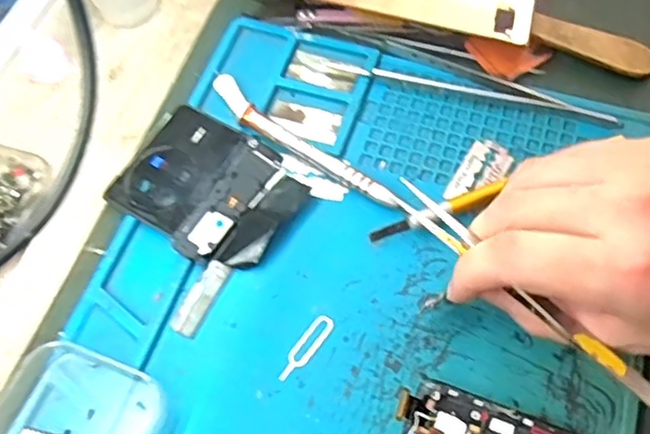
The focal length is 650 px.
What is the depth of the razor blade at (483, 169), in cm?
32.7
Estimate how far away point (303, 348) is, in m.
0.287
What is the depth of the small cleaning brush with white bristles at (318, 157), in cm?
33.1
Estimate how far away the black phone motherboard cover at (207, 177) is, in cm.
32.2
